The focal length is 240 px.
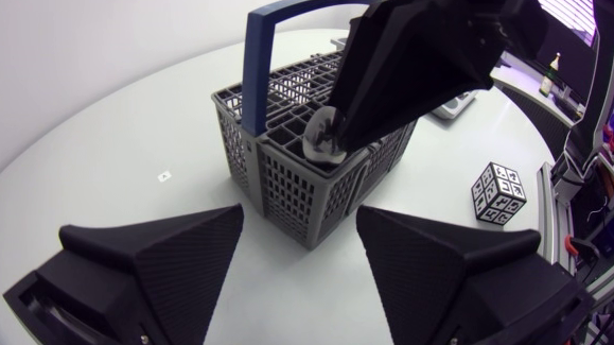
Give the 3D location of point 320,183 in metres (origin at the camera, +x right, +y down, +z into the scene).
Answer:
(0.009, 0.007, 0.152)

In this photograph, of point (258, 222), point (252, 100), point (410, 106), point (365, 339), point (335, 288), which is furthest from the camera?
point (258, 222)

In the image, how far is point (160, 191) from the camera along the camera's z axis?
0.268 m

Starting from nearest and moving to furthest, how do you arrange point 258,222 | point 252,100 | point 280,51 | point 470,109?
point 252,100 < point 258,222 < point 470,109 < point 280,51

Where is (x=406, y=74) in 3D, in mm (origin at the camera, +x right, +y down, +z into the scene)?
(43, -40, 89)

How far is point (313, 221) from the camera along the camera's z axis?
0.194m

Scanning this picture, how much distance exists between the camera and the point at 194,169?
299 mm

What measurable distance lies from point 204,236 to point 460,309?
0.074 m

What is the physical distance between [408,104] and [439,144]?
1.120 feet

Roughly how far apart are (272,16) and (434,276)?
0.145 metres

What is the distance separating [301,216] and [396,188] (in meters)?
0.163

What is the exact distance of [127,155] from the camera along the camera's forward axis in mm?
301

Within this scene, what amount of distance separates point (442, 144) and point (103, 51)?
29.80 inches

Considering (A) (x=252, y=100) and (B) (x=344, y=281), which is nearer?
(A) (x=252, y=100)

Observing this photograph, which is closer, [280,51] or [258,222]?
[258,222]

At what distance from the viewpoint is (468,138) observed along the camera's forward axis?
1.327 feet

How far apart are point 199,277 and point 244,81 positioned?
128 mm

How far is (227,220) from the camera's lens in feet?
0.300

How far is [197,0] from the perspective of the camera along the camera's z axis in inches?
18.48

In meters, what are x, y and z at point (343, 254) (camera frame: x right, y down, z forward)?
(0.038, 0.086, 0.242)

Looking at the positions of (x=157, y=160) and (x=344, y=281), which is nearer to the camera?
(x=344, y=281)

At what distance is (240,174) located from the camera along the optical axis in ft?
0.849

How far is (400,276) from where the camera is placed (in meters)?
0.067
